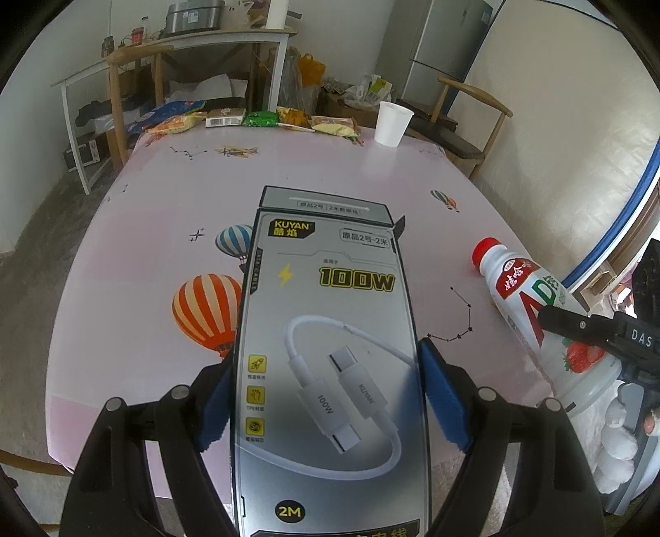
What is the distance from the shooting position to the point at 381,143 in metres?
0.454

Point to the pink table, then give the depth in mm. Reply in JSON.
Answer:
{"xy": [165, 215], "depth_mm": 220}

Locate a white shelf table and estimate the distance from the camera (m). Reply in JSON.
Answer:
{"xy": [278, 69], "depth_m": 0.761}

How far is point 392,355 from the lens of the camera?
0.102m

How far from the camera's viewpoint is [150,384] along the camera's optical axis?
4.87 inches

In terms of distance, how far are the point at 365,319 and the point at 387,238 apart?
0.178 feet

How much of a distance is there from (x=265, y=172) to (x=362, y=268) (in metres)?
0.239

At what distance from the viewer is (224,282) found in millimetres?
186

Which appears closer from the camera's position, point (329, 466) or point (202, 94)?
point (329, 466)

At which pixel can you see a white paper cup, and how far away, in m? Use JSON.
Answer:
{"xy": [392, 124], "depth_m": 0.418}

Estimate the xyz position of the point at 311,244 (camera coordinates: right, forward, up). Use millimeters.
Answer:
(-9, 126, 17)

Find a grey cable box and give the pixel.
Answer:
[326,331]

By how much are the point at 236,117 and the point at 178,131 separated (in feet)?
0.382

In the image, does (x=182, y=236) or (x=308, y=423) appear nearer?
(x=308, y=423)

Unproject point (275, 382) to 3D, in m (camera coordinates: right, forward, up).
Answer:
(-0.020, 0.088, -0.039)

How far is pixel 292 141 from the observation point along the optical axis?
0.381 metres

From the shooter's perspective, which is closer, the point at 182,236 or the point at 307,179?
the point at 182,236

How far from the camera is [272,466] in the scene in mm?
69

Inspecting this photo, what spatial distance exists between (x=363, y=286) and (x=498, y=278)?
0.162 meters

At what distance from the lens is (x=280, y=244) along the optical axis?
123 millimetres

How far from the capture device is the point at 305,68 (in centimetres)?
133.9
